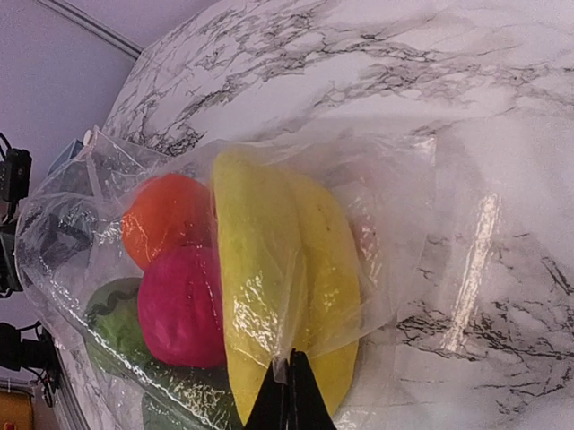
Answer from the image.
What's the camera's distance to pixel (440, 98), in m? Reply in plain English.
The range from the camera to pixel (440, 98) is 0.154 metres.

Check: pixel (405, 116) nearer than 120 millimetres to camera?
no

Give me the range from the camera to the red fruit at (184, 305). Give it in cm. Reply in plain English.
From the lens, the red fruit at (184, 305) is about 14.4 centimetres away.

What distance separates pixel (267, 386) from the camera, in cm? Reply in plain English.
Pixel (267, 386) appears at a camera distance of 7.4 centimetres.

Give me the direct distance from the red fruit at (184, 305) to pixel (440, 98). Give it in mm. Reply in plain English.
The distance from the red fruit at (184, 305) to pixel (440, 98) is 181 millimetres.

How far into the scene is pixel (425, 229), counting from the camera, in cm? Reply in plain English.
In camera coordinates, pixel (425, 229) has a depth of 14.1 centimetres.

